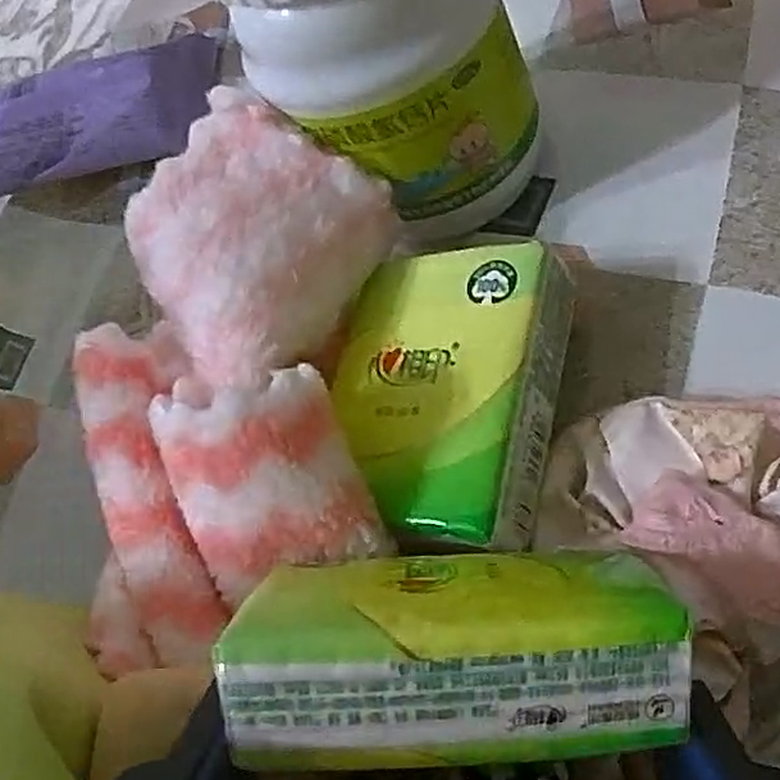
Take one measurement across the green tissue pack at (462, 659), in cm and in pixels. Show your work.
Physical size: about 6.2 cm
Endpoints: (216, 673), (690, 647)
Apparent size = sqrt((690 - 216)^2 + (673 - 647)^2) = 475 px
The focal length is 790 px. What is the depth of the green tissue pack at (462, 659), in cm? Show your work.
Distance = focal length * physical size / apparent size = 790 * 6.2 / 475 = 10.3 cm
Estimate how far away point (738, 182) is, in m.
0.179
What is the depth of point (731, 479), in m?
0.139
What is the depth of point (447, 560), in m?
0.126
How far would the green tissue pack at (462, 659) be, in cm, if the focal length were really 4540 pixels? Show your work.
Distance = focal length * physical size / apparent size = 4540 * 6.2 / 475 = 59.3 cm
